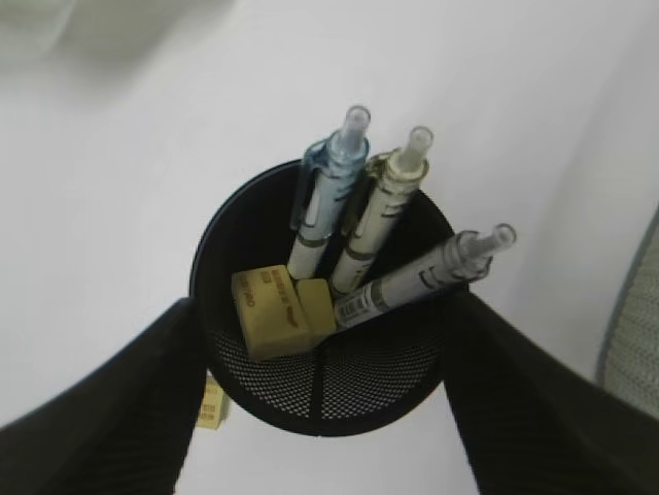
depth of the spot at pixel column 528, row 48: 9 inches
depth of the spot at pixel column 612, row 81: 9 inches
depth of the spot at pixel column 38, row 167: 10 inches
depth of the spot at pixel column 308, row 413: 6 inches
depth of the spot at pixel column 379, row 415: 6 inches
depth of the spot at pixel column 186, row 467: 10 inches
